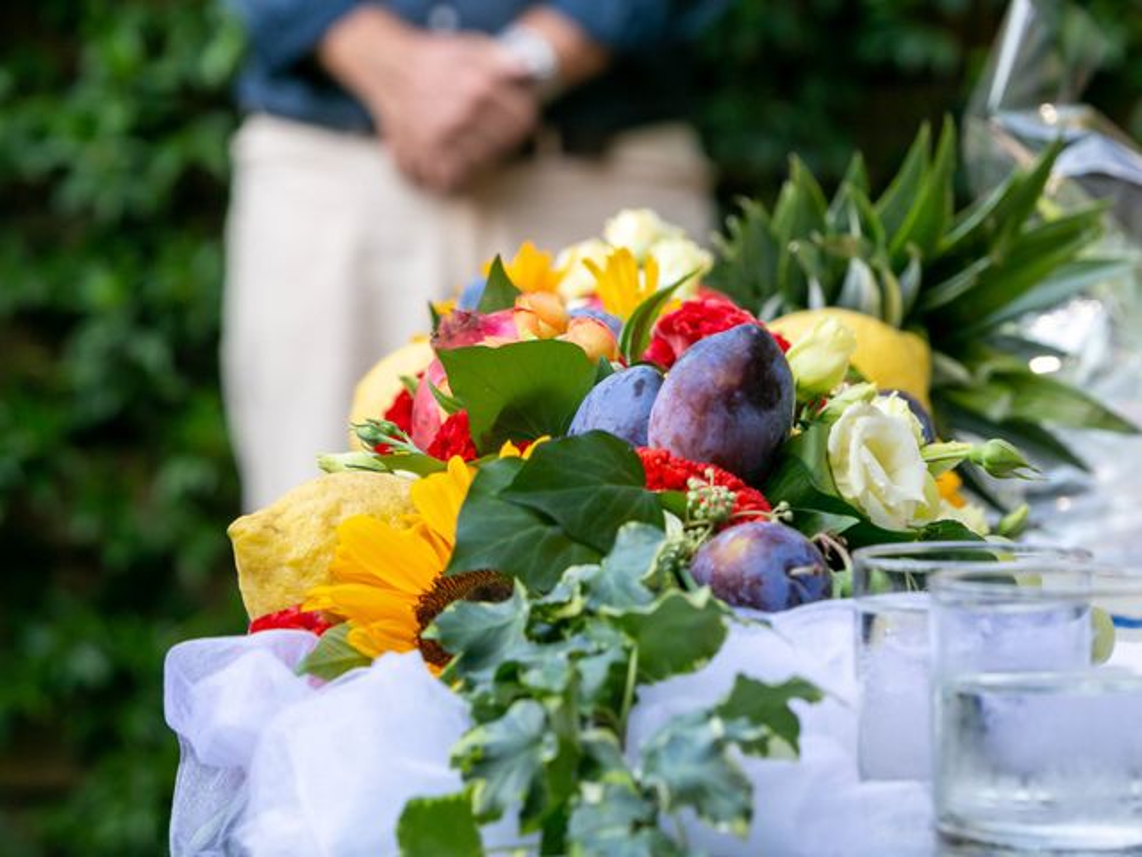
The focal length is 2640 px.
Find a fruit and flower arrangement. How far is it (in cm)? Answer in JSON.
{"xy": [652, 490], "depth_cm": 93.2}
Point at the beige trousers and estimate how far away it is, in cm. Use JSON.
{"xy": [388, 263], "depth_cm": 232.2}
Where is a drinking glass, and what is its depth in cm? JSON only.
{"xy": [1039, 706], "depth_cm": 80.9}
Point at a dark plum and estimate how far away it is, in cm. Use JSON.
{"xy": [727, 402], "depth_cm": 94.7}
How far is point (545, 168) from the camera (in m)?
2.312
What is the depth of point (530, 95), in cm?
221.7
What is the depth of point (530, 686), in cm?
82.5
